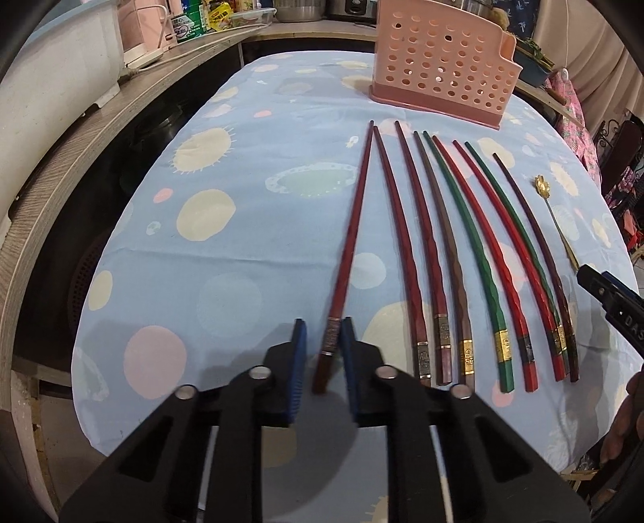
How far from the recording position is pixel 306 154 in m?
0.193

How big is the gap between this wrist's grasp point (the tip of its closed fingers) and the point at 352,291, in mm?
25

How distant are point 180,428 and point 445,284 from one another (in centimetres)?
15.0

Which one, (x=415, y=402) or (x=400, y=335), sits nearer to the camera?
(x=415, y=402)

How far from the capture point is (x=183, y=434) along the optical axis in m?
0.046

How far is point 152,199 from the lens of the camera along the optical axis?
17.4 centimetres

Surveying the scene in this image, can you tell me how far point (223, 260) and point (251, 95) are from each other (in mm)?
247

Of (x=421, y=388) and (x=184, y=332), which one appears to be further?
(x=184, y=332)

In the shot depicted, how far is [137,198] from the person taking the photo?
17.7cm

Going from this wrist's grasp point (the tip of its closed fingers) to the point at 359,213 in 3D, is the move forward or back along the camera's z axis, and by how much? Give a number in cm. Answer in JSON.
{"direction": "forward", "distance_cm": 3.1}

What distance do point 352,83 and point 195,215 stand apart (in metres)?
0.278

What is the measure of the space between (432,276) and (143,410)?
0.195m

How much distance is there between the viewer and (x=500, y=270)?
0.141 meters

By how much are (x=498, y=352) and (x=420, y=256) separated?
0.081 metres

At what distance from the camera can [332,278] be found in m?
0.141

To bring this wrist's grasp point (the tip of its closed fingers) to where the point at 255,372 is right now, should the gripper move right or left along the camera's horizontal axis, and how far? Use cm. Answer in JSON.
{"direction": "left", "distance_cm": 2.3}

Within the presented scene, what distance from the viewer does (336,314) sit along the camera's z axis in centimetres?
13.0

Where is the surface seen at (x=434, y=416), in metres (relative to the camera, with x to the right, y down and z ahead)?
(0.035, 0.049, 0.061)

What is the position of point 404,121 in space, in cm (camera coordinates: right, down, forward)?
(8.7, -14.8, 22.4)

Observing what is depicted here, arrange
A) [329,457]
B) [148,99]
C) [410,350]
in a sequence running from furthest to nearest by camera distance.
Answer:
[148,99]
[410,350]
[329,457]

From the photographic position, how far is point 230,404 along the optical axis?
61 millimetres

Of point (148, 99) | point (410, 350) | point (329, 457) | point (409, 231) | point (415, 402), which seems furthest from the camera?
point (148, 99)

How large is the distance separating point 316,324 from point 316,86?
0.302 metres

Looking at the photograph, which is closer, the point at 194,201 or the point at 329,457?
the point at 329,457

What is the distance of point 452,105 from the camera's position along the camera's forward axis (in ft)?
0.747

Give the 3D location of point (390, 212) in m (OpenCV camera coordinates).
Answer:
(0.046, -0.033, 0.164)

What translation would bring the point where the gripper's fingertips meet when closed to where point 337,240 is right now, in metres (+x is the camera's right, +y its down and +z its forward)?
(0.009, -0.047, 0.022)
